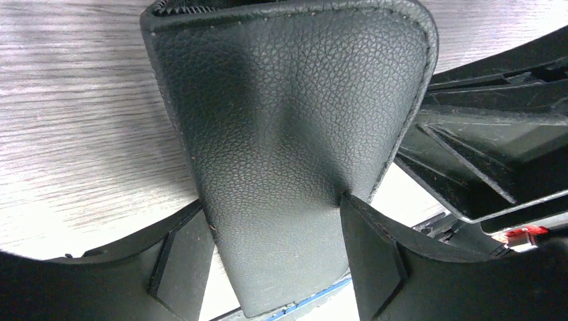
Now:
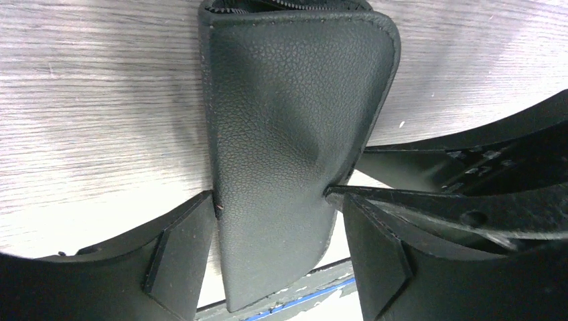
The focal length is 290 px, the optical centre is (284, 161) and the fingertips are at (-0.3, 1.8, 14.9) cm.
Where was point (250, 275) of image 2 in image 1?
[264, 286]
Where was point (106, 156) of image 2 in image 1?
[86, 181]
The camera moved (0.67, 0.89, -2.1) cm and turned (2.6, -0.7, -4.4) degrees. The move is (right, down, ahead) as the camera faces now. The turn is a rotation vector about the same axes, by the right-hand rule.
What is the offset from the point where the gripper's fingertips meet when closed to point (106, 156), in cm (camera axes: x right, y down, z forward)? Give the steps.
Same point in image 1: (86, 181)
Lens distortion: small
With the camera's turn undone = (86, 181) rotated by (-2.6, 0.7, 4.4) degrees = (89, 179)
Parallax in y = 179 - 156 = 23 px
Pixels from centre = 179 - 161 = 18 px
Depth = (focal length * move down - pixels from centre * move ahead) / parallax = (290 * 0.89 - 18 * (-2.1)) / 23 = (258.1 - (-37.8)) / 23 = 295.9 / 23 = 12.9 cm
Right of the camera = (x - centre x) * depth / focal length = (106 - 284) * 12.9 / 290 = -7.9 cm
Down from the camera = (y - centre y) * depth / focal length = (156 - 161) * 12.9 / 290 = -0.2 cm
Offset = (right, down, depth) - fingertips = (-7.9, -0.2, 12.9) - (-0.3, 1.8, 14.9) = (-7.6, -2.0, -2.0) cm
Would closing now pinch that exact spot? no
